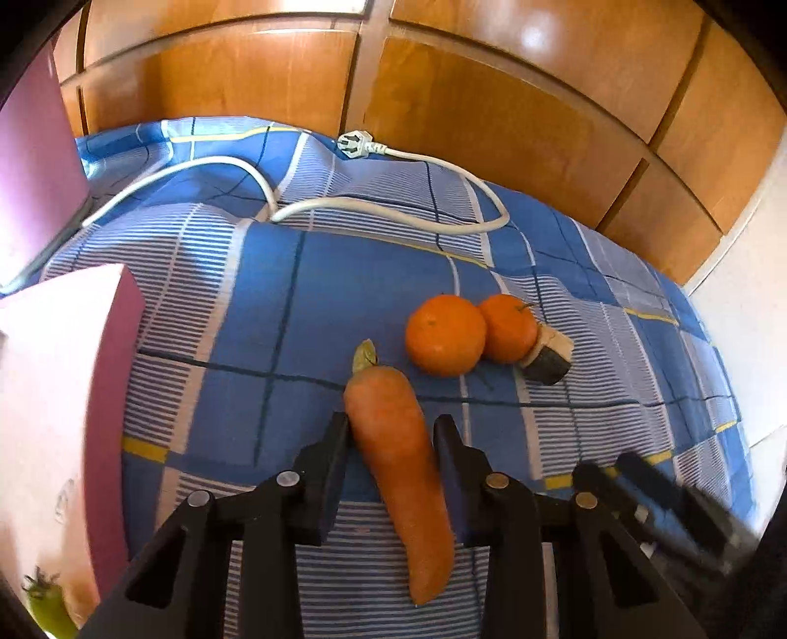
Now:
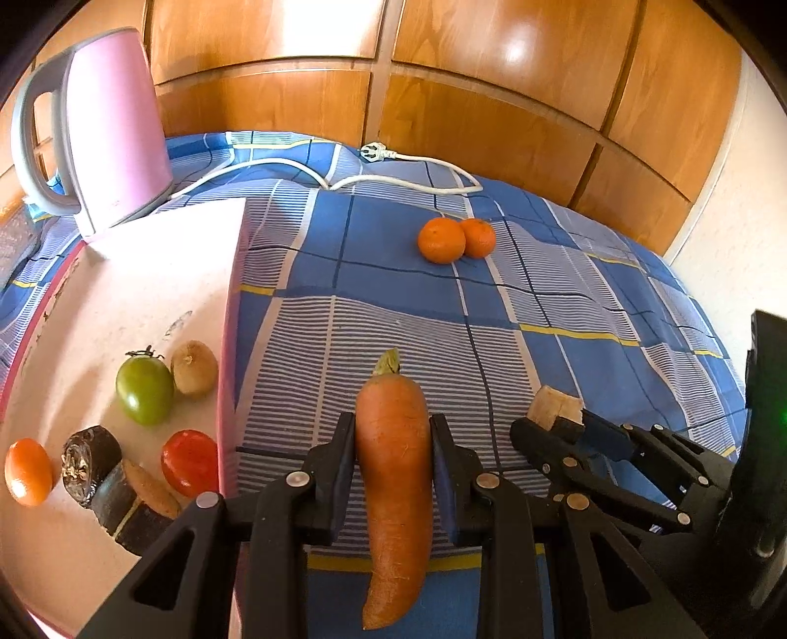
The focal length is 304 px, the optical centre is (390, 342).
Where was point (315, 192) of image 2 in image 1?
[243, 231]
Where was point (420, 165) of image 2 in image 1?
[419, 168]
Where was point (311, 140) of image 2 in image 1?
[269, 128]
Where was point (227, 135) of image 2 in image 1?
[163, 126]
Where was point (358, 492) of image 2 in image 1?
out of view
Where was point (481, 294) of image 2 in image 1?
[499, 435]
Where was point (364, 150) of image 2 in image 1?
[342, 141]
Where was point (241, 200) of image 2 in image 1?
[116, 268]
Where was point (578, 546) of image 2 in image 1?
on the gripper
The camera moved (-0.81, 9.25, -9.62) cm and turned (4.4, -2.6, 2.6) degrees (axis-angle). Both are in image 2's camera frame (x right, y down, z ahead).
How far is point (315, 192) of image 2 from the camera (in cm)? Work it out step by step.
In image 1: (243, 231)
Lens distortion: too large to triangulate
Estimated depth: about 25.1 cm
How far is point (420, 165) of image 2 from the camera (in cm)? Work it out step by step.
In image 1: (419, 168)
Lens distortion: too large to triangulate
Estimated depth: about 34.7 cm
